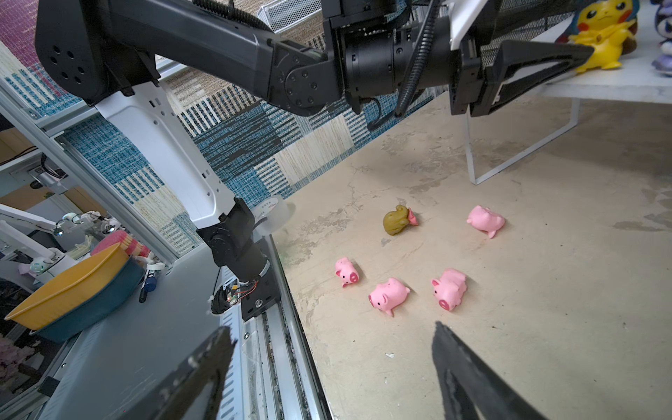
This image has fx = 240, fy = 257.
Operator: How far from the camera would you say the pink pig near (388,296) is?
Robot: ~0.290 metres
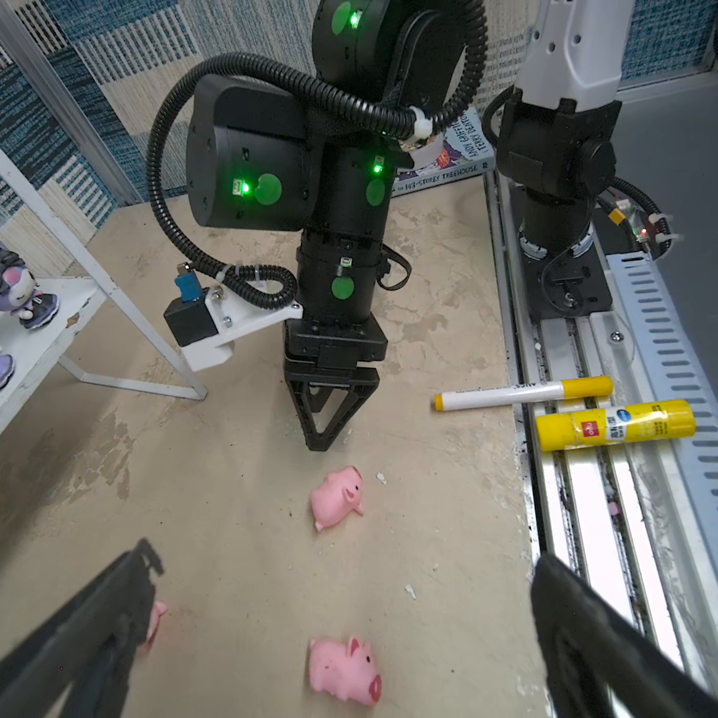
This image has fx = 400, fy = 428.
Operator: How far from the camera would you say the pink pig near (342,666) is?
Robot: ~0.244 metres
